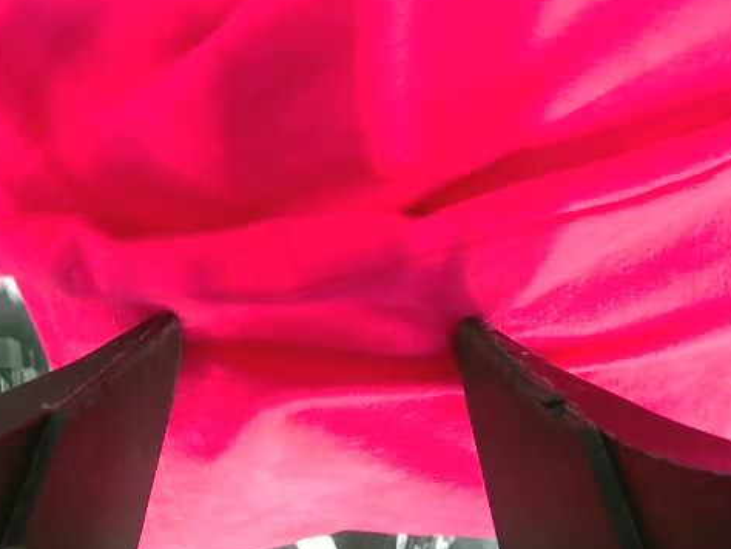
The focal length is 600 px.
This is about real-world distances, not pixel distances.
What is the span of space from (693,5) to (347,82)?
0.063 meters

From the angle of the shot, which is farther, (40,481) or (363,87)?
(363,87)

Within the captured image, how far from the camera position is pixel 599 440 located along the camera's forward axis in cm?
7.8

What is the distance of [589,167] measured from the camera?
0.399 feet

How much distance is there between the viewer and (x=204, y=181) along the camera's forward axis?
0.123 metres

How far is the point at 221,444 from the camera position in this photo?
0.148 m

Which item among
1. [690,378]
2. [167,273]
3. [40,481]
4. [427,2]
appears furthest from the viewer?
[690,378]

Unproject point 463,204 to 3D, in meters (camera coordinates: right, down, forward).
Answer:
(0.020, -0.014, 0.123)

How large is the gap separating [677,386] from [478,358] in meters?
0.058

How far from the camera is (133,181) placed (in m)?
0.123

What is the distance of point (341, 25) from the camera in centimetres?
10.8

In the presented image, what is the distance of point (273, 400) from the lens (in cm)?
14.1

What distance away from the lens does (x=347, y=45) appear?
110mm

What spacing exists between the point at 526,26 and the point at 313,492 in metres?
0.127

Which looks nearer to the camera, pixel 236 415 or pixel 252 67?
pixel 252 67

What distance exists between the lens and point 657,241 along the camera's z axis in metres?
0.132

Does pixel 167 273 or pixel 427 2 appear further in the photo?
pixel 167 273

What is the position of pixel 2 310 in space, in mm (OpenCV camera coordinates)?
(-93, 9, 148)

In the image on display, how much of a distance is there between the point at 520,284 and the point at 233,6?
82 mm

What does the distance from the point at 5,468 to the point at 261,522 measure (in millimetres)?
120

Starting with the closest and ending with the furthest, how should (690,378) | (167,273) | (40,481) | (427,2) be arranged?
(40,481) → (427,2) → (167,273) → (690,378)

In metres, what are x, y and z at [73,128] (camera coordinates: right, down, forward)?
(-0.060, -0.030, 0.119)
